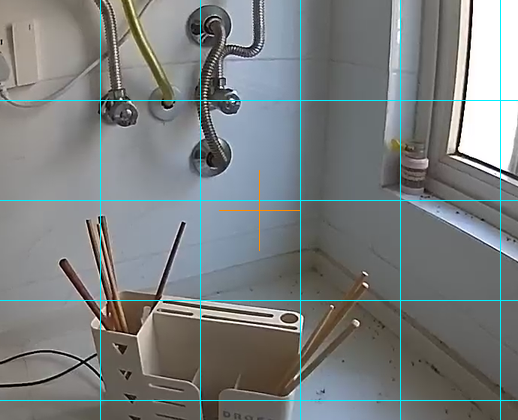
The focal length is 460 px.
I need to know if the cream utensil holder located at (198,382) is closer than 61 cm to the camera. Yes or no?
Yes.
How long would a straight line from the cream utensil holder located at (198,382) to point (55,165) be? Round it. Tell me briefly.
Approximately 36 cm.
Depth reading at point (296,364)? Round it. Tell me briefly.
Maybe 44 cm.
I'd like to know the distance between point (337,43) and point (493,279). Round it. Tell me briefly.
My estimate is 45 cm.
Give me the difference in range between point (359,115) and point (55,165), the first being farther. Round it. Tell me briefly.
Point (359,115) is 12 cm farther back.
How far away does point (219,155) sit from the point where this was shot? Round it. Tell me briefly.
Looks like 64 cm.
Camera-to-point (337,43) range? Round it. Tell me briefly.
About 73 cm.
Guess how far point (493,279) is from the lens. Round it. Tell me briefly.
Close to 53 cm.
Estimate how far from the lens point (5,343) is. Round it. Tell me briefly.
64 cm.
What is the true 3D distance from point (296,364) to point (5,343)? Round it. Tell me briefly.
Just about 49 cm.
